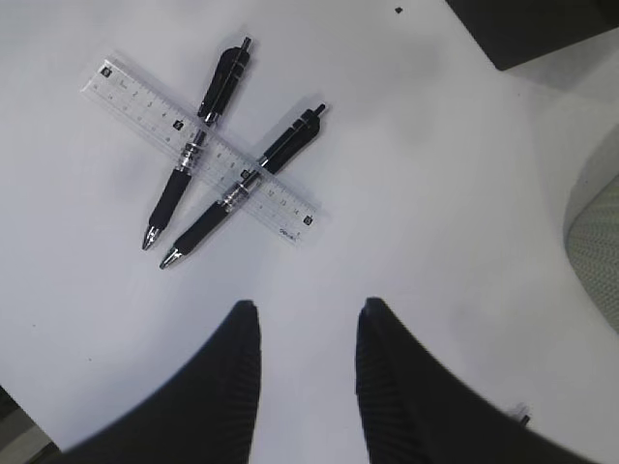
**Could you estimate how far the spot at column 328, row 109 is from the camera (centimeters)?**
31.6

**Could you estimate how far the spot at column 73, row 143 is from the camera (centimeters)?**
29.2

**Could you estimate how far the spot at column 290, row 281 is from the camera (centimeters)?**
31.9

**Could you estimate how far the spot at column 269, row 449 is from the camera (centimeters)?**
32.4

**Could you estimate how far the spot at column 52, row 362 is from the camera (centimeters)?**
29.8

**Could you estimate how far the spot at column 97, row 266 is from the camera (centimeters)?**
29.9

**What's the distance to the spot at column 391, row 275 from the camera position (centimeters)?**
33.0

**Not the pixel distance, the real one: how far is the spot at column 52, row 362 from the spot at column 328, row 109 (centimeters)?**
23.8

